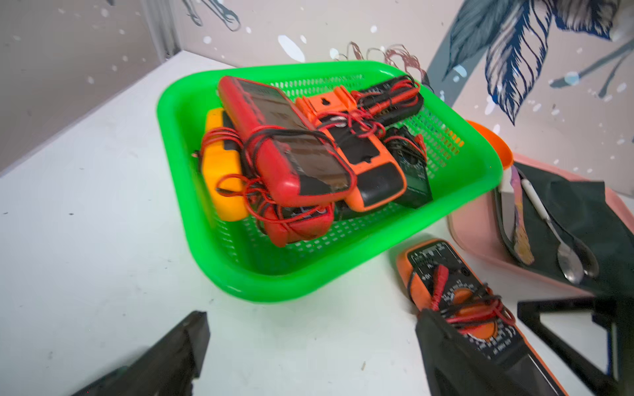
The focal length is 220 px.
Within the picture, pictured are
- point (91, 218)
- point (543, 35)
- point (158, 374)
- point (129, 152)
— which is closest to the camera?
point (158, 374)

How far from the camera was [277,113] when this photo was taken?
0.776 ft

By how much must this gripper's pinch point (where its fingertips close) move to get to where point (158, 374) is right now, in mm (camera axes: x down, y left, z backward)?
(-1, 46, 30)

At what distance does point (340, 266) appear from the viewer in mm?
164

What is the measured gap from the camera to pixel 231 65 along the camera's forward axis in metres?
0.517

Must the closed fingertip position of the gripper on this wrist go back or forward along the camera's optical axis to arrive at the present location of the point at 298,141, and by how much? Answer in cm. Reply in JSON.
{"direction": "forward", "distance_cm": 11.1}

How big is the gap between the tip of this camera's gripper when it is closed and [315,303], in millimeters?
155

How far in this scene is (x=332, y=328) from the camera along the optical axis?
0.227m

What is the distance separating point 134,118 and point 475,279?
49.6 centimetres

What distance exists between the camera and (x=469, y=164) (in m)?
0.310

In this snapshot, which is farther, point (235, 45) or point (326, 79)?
point (235, 45)

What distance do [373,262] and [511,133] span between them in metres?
0.478

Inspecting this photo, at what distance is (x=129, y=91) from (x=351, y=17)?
409mm

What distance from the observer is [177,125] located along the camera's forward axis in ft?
0.706

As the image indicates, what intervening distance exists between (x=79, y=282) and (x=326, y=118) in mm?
299

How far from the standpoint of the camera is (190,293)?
22.0cm

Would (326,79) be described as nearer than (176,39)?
Yes

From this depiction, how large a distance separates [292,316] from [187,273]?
0.117 metres

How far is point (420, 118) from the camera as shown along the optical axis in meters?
0.361

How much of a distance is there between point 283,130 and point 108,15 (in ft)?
1.409

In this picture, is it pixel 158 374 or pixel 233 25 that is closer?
pixel 158 374

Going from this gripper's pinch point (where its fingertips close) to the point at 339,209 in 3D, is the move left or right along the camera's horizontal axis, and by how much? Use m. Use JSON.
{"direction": "right", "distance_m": 0.030}

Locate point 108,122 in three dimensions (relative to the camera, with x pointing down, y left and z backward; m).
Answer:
(-0.097, 0.298, -0.323)

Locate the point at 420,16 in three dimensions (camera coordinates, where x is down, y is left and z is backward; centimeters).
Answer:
(-29.8, -19.3, -39.8)

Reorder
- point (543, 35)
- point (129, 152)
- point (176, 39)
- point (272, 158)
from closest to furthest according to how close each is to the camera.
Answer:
1. point (272, 158)
2. point (129, 152)
3. point (543, 35)
4. point (176, 39)

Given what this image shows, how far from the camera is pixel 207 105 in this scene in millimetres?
277

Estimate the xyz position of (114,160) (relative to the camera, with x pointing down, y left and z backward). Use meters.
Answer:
(-0.040, 0.258, -0.289)
